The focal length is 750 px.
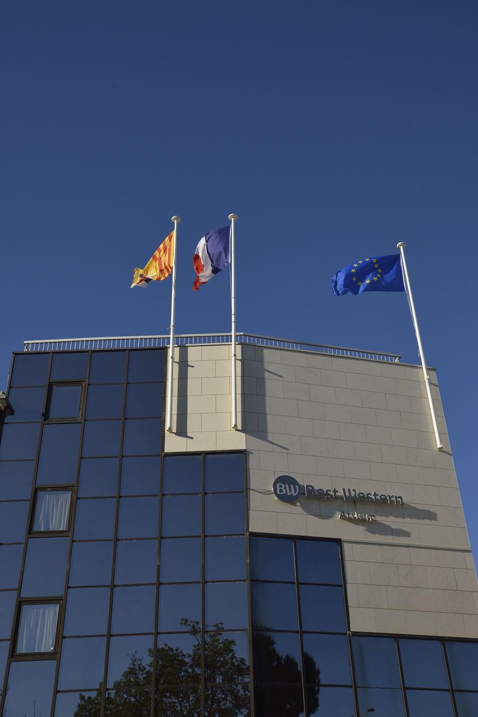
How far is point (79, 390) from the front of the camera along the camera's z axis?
30.7 metres

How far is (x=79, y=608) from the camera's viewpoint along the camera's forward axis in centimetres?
2559

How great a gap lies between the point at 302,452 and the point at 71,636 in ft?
34.9

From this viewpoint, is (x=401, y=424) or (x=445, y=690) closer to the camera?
(x=445, y=690)

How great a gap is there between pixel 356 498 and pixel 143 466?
26.8ft

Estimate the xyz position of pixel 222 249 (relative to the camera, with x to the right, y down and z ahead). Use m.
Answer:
(-0.74, -4.82, 33.09)

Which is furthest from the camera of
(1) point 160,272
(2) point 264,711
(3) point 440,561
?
(1) point 160,272

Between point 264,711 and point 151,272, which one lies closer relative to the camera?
point 264,711

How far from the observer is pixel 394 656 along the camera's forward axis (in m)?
25.7

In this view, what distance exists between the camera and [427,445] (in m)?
30.4

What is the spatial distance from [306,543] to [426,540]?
466cm

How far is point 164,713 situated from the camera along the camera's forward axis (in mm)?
23484

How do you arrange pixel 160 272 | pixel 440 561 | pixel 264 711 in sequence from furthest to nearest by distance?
pixel 160 272, pixel 440 561, pixel 264 711

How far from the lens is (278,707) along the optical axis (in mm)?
23781

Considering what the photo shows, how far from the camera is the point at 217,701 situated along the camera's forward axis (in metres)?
23.7

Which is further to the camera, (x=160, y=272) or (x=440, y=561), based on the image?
(x=160, y=272)

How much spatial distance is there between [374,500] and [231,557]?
19.5ft

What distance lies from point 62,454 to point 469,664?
54.5 ft

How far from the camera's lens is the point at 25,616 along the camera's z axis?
84.0ft

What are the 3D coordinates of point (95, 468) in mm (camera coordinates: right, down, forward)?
(-5476, 4191, 28516)

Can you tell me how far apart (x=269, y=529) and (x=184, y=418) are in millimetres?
5536

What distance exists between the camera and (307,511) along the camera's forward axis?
27750mm

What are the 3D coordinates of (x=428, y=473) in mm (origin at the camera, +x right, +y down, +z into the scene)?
(7510, 4550, 29672)
